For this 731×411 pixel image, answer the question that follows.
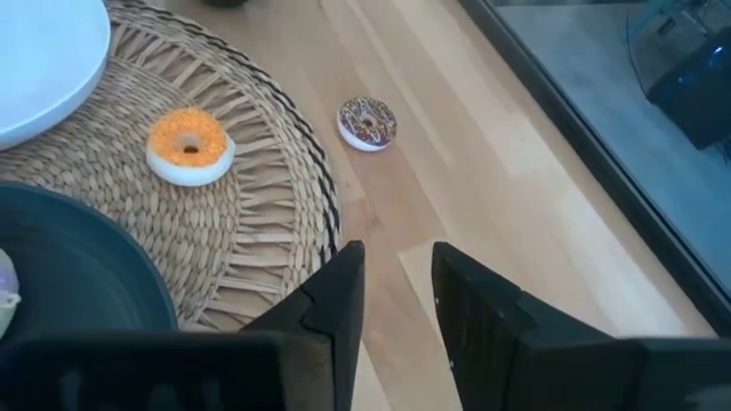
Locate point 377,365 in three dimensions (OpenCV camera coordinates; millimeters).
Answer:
(6, 95, 218)

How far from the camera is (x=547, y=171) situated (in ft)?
1.148

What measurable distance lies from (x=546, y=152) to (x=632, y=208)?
0.094 meters

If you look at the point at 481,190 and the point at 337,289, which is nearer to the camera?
the point at 337,289

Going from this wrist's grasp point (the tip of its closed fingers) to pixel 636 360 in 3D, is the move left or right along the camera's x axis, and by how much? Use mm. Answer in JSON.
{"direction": "right", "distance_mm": 17}

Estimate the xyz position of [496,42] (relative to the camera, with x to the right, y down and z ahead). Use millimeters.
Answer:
(150, -188, 431)

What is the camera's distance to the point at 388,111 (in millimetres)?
306

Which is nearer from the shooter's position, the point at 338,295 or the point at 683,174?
the point at 338,295

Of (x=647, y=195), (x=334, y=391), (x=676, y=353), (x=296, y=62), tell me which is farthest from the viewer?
(x=647, y=195)

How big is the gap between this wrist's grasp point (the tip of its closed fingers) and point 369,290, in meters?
0.136

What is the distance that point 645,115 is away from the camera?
2260mm

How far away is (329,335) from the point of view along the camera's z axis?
0.192ft

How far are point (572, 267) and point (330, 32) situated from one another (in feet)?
0.996

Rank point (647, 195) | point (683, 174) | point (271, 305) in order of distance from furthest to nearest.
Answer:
point (683, 174), point (647, 195), point (271, 305)

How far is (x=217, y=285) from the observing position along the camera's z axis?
209 mm

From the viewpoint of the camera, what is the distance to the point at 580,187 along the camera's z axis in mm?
354

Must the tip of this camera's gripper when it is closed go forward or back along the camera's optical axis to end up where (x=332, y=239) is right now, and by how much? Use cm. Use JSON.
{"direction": "forward", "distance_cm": 13.5}

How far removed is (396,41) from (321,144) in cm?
17.0

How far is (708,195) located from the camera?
2019mm

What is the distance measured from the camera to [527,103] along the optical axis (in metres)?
0.396

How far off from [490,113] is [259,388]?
1.225 feet

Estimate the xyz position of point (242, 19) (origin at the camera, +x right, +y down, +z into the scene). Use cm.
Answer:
(-11.3, -16.6, 33.3)

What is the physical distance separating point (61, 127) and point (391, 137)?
0.718 feet

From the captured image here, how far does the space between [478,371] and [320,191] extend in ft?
0.647

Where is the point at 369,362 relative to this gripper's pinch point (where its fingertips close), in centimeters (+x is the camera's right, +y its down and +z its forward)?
(-0.9, 7.4, 10.8)

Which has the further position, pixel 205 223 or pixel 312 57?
pixel 312 57

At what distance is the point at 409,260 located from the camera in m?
0.259
